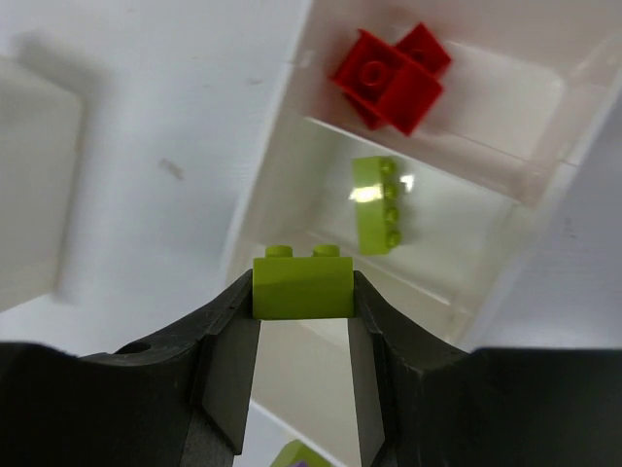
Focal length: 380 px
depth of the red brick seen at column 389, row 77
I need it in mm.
It's about 203 mm away.
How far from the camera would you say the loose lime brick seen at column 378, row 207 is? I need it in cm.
About 24.5 cm from the camera.
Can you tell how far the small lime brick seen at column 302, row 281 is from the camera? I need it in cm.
Approximately 11.8 cm.
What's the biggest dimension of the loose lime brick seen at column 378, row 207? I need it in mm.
Probably 62 mm.
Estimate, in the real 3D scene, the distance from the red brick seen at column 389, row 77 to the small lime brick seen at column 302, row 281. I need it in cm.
The distance is about 13.6 cm.
